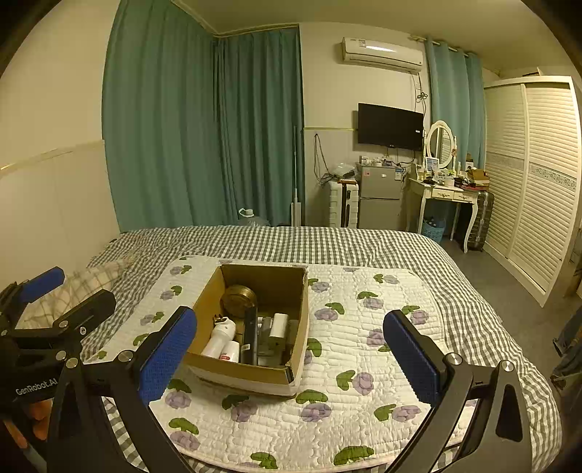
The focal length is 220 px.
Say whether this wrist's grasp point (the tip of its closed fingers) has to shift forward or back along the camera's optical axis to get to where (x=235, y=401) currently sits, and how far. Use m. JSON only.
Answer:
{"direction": "forward", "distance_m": 0.148}

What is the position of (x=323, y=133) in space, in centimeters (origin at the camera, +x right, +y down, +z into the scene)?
(33.6, -111.3, 206.1)

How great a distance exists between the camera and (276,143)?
2118 mm

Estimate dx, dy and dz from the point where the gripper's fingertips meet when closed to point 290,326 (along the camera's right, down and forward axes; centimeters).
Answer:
(-0.3, 11.2, 24.3)

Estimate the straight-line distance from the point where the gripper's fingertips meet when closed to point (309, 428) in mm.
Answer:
249

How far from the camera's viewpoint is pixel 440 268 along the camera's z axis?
562 mm

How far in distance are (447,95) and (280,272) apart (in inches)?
107.56

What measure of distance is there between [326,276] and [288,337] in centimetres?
25.9

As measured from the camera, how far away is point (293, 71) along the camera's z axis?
1.772 m

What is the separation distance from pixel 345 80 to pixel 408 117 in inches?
29.80

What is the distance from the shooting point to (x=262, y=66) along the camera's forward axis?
179.3cm

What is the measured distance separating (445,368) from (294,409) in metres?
0.290

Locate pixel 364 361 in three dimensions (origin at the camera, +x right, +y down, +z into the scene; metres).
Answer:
(0.128, 0.206, 0.332)

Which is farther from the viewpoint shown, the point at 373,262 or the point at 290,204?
the point at 290,204

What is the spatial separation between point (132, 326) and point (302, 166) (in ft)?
6.924

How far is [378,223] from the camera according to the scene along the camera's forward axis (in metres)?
2.121

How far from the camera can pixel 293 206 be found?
7.673ft

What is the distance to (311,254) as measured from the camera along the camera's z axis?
70.2cm

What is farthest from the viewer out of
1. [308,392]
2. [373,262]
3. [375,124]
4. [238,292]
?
[375,124]

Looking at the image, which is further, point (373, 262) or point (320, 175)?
point (320, 175)

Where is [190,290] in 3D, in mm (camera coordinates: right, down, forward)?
(-263, 125, 528)

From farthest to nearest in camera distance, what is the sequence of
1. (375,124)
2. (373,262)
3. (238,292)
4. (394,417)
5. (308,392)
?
1. (375,124)
2. (373,262)
3. (238,292)
4. (308,392)
5. (394,417)

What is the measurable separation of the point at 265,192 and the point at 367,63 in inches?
73.22

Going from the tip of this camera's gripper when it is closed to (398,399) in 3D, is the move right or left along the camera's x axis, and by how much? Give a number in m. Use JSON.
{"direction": "right", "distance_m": 0.165}

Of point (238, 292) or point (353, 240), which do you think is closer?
point (238, 292)

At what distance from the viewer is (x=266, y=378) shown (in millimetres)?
249

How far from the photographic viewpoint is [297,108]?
1945 mm
